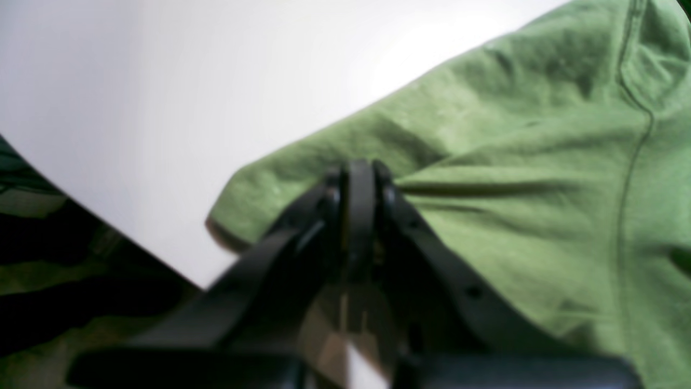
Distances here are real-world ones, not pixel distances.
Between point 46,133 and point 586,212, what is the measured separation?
0.237 metres

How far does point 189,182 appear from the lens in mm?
118

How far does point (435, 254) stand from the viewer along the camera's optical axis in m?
0.074

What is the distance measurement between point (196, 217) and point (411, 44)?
0.117m

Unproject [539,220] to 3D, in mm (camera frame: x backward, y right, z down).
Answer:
(-137, 88, 11)

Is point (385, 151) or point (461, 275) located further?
point (385, 151)

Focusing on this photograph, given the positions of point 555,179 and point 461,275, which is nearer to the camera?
point 461,275

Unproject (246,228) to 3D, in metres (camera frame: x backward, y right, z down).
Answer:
(-0.117, -0.042, 0.012)

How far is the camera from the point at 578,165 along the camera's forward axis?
13.9 centimetres

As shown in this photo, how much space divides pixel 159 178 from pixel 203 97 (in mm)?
38

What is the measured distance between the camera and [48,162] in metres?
0.115

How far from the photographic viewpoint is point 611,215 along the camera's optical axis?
138 mm

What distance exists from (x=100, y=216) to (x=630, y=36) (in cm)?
25.7

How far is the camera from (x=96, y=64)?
0.395 ft

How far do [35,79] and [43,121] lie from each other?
0.062ft

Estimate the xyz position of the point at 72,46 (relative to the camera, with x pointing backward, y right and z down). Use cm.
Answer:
(-12.1, -11.7, -6.3)

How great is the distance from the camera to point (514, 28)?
0.439 ft

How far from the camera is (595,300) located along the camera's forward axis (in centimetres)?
13.4

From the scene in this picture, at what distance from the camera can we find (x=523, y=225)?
0.136m

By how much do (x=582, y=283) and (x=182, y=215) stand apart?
17.8cm
